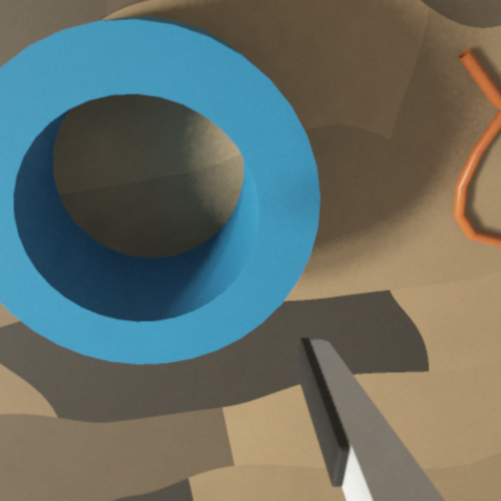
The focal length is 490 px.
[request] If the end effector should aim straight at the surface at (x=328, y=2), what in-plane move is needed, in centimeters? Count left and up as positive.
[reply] -6.0, +6.5
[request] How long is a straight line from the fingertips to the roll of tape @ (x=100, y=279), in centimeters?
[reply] 8.8
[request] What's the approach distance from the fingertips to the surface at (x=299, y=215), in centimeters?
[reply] 5.8
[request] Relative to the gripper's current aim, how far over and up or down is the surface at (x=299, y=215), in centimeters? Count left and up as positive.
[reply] -4.5, +0.7
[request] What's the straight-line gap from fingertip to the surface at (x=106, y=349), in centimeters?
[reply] 7.6
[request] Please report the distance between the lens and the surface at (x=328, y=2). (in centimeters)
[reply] 16.7
